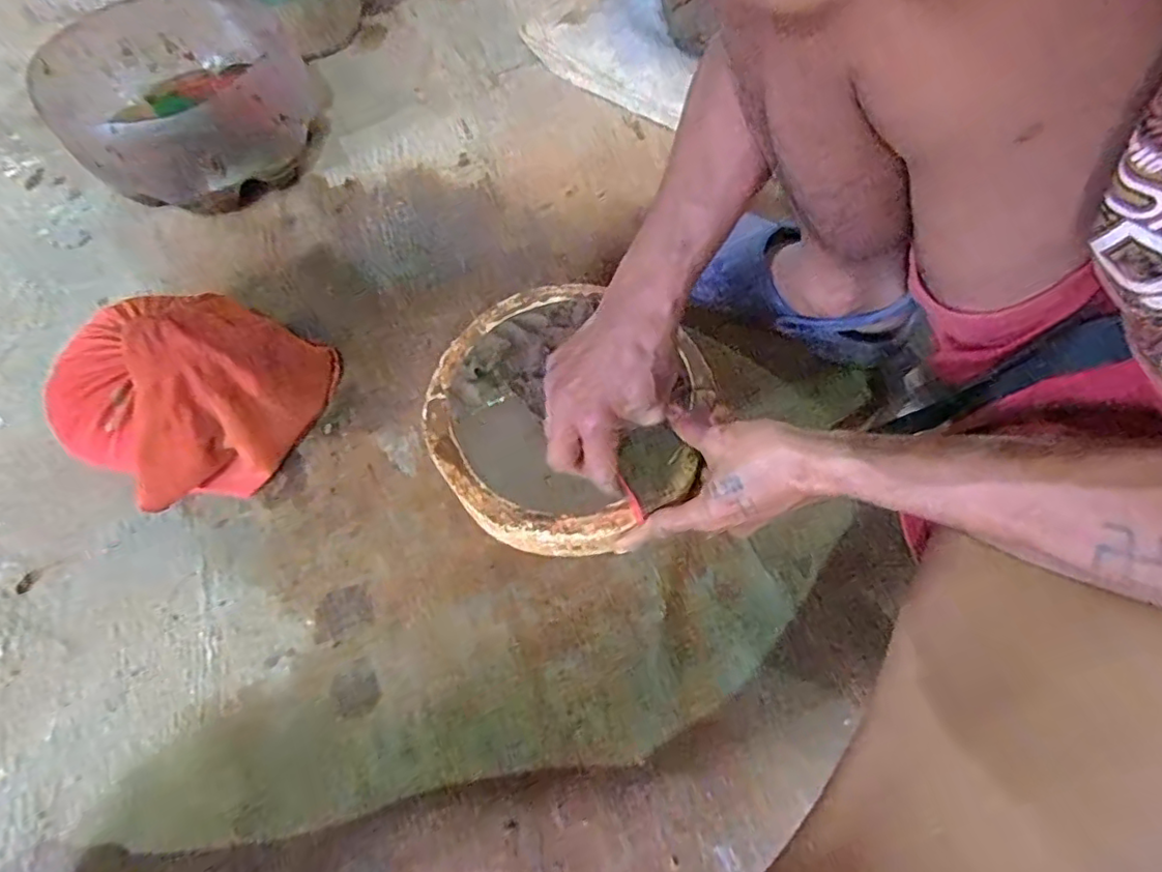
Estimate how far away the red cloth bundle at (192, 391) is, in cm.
51.9
